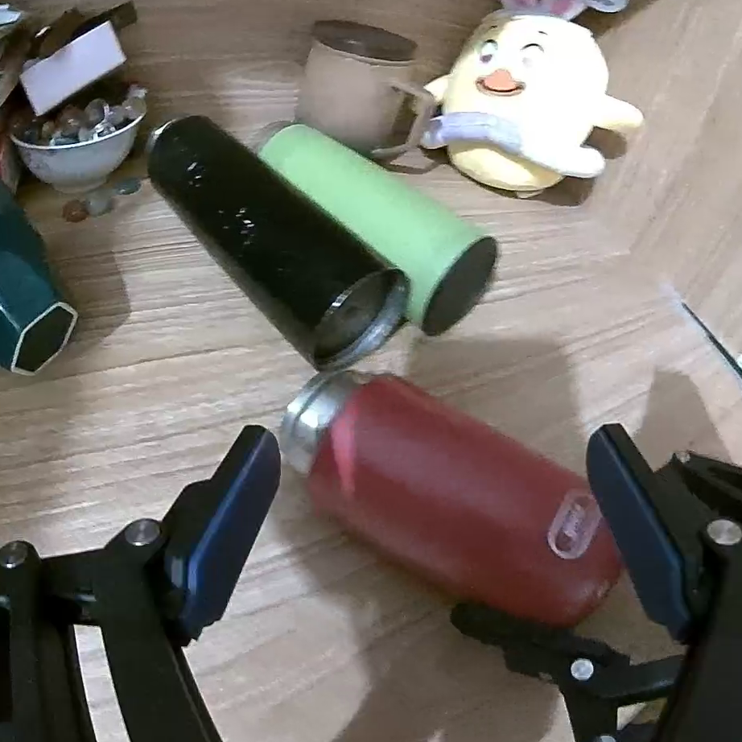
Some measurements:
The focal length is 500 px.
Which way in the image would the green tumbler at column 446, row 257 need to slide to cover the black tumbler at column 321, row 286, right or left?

left

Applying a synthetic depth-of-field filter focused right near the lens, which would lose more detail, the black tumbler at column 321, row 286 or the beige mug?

the beige mug

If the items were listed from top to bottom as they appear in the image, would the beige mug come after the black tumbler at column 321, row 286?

no

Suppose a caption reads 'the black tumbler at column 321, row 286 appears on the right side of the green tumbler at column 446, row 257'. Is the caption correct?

no

